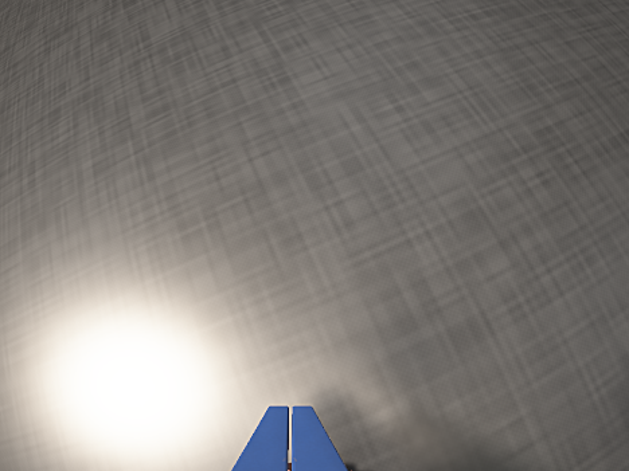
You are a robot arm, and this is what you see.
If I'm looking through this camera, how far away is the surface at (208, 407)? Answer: 0.166 m, roughly.
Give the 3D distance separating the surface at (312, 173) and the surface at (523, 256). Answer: The distance is about 0.106 m.
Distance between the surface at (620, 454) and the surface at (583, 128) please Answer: I'd say 0.164 m.
